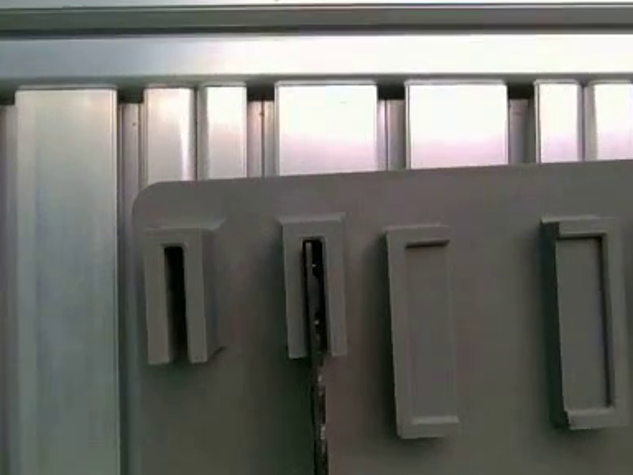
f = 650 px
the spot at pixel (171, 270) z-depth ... 17.0 centimeters.
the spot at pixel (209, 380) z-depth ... 19.0 centimeters.
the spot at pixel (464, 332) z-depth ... 19.2 centimeters.
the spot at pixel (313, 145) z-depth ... 19.8 centimeters.
